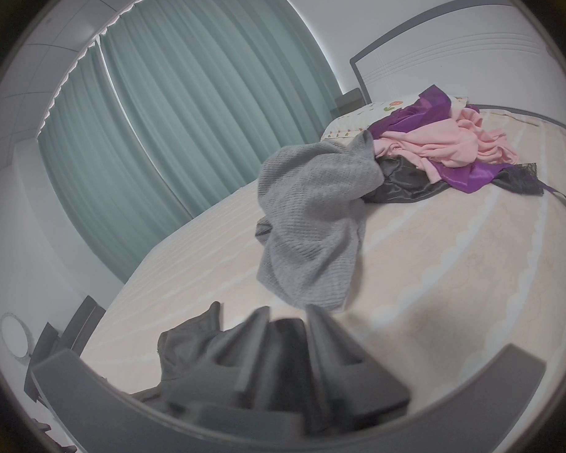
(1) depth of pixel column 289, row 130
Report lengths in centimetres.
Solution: 118.9
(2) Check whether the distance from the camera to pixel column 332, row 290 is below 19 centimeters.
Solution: Yep
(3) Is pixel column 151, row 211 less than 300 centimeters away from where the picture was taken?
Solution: Yep
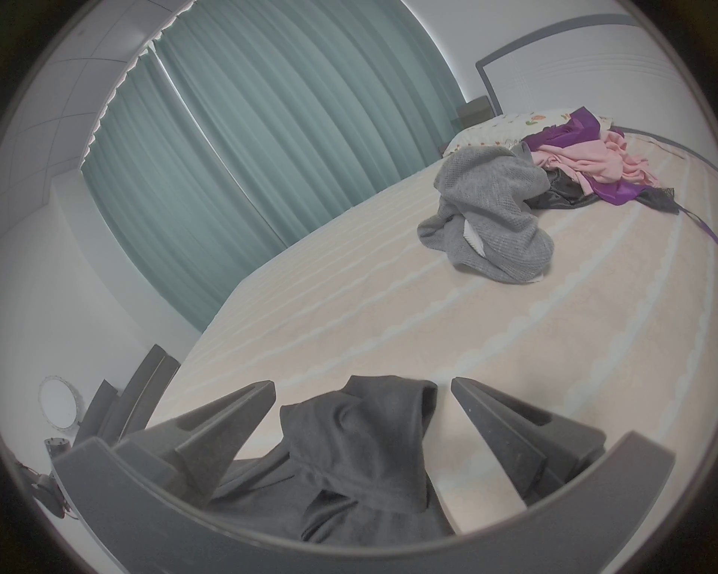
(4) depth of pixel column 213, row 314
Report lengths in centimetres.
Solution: 179.9
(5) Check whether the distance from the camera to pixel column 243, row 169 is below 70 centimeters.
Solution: Nope
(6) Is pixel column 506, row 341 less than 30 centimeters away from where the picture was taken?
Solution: Yep
